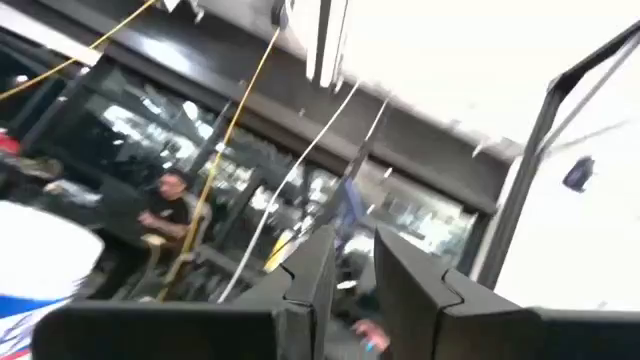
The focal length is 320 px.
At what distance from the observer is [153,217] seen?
222.3 cm

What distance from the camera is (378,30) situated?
6.716 ft

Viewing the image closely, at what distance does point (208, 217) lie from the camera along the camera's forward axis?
2.62 m

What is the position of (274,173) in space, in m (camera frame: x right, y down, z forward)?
(-0.418, -0.084, 2.800)

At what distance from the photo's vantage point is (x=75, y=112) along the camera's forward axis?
306.8cm

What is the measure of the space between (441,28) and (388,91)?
76.2 centimetres

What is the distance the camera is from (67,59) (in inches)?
123.14

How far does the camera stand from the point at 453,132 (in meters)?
2.62

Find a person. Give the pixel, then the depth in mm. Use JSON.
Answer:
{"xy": [164, 204], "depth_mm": 2404}

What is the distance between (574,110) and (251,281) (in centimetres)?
111.3

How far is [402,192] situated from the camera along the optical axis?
2699 mm

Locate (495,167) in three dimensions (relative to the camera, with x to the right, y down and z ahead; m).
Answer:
(1.372, -0.125, 2.559)

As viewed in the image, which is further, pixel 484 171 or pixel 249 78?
pixel 249 78

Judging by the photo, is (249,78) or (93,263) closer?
(93,263)

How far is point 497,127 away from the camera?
7.560 ft

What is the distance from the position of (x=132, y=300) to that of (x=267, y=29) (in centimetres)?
235.9

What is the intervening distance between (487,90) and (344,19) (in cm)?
102.0

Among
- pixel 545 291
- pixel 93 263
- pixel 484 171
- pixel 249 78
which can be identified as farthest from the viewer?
pixel 249 78
